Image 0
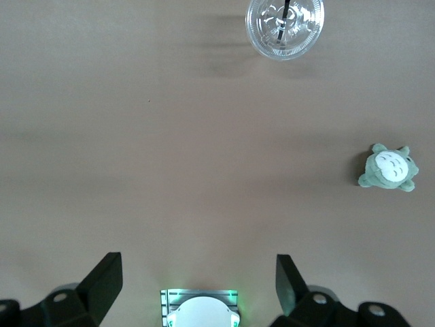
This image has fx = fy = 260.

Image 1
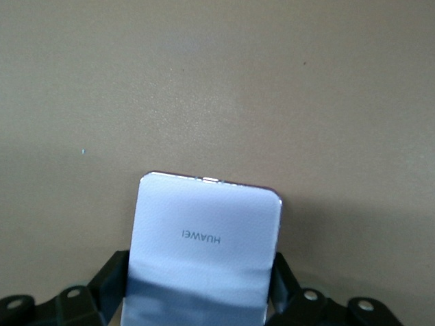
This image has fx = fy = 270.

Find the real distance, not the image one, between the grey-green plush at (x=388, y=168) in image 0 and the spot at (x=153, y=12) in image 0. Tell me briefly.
Straight line: 514mm.
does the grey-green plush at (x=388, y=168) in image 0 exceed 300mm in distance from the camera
yes
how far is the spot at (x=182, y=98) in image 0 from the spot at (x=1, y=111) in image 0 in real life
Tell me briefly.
They're about 355mm apart.
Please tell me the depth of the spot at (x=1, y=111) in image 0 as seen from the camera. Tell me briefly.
Somewhere near 507mm.
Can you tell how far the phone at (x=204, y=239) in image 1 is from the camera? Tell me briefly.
Looks like 131mm.
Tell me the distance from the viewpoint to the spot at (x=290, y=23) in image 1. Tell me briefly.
Looks like 148mm.
